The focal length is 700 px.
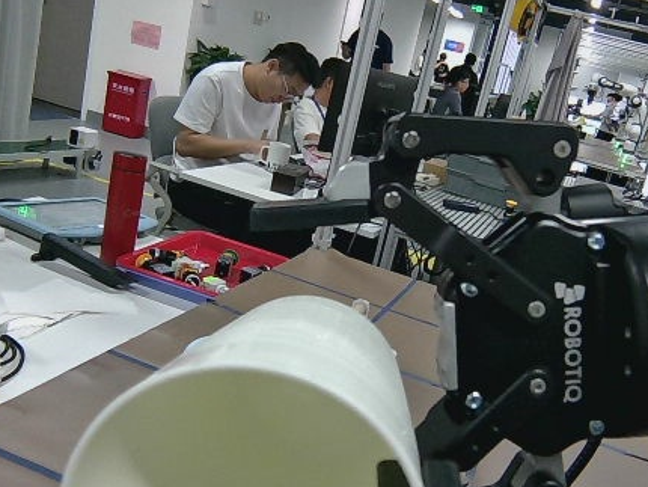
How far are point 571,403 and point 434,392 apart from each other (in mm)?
777

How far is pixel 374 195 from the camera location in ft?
0.698

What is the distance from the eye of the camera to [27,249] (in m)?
1.373

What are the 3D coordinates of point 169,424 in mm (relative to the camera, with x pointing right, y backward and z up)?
(-39, -181, -46)

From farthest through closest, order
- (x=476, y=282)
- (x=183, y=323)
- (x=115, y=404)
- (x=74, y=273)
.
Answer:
(x=74, y=273)
(x=183, y=323)
(x=476, y=282)
(x=115, y=404)

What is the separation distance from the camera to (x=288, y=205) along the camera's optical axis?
0.213 m

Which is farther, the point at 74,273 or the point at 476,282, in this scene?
the point at 74,273

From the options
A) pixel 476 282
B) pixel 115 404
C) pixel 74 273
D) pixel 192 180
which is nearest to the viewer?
pixel 115 404

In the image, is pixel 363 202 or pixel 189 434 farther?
pixel 363 202

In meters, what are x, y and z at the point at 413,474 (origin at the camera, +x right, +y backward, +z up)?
(0.018, -0.139, -0.047)

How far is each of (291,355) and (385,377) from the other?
32 mm

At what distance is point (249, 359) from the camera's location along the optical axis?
150mm

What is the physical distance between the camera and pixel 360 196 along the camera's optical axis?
0.712 ft

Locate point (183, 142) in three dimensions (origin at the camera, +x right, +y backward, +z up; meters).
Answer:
(-0.493, -2.497, 0.355)

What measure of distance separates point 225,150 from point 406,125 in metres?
2.350

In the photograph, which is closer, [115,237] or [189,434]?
[189,434]

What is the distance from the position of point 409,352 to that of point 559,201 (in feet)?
2.945

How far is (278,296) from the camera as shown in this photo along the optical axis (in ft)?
3.963

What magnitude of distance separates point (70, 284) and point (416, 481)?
4.010 ft

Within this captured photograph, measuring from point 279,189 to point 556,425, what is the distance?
2007 mm

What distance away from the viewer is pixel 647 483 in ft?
2.832

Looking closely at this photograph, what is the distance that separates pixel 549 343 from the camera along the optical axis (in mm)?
221

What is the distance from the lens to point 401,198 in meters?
0.212
